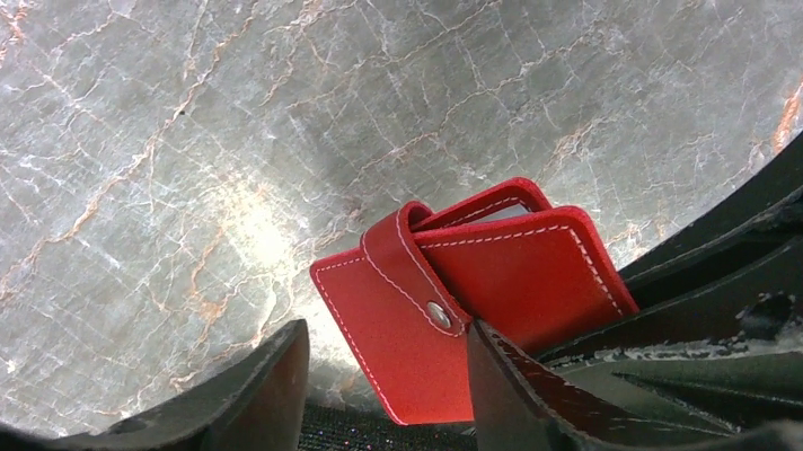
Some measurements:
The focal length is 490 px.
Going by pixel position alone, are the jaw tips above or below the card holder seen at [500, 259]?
below
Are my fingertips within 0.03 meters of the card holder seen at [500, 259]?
no
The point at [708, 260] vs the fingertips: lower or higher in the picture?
higher
